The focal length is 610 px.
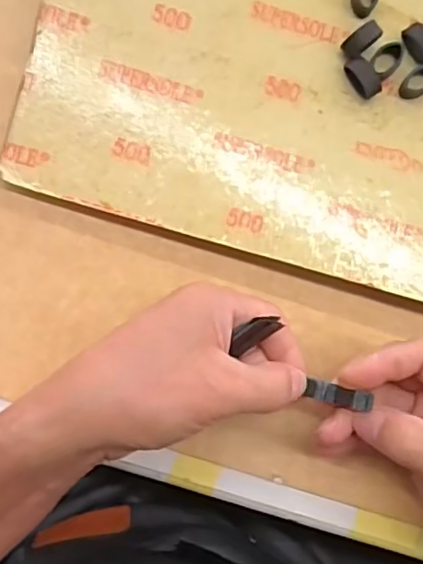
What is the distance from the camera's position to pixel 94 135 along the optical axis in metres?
0.317

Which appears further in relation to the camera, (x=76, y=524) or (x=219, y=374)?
(x=76, y=524)

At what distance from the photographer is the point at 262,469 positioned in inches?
12.49

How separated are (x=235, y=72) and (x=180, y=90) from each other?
0.031 meters

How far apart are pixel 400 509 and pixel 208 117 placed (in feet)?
0.756

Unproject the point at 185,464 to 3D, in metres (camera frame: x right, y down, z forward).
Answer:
(-0.013, 0.095, 0.316)

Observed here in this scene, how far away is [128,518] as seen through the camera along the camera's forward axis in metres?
0.439

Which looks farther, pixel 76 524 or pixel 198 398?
pixel 76 524

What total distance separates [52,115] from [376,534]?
0.277 metres

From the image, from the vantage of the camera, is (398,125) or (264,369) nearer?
(264,369)

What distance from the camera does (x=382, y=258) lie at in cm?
31.7

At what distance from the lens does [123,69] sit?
317 mm

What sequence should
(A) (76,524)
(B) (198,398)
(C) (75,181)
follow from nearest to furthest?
(B) (198,398), (C) (75,181), (A) (76,524)

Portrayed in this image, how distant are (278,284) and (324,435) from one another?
8.5 centimetres

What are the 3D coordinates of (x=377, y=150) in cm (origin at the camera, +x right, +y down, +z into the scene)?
(8.8, -7.0, 32.0)

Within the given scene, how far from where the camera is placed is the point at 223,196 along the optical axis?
31.6cm

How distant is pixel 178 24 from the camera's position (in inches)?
12.59

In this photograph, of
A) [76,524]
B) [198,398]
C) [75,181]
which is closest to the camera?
[198,398]

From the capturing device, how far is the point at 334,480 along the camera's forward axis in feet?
1.049

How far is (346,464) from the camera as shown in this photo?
322 millimetres

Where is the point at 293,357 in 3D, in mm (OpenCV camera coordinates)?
(40, 37, 293)

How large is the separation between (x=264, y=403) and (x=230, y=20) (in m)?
0.199

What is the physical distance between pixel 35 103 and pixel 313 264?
0.539 ft
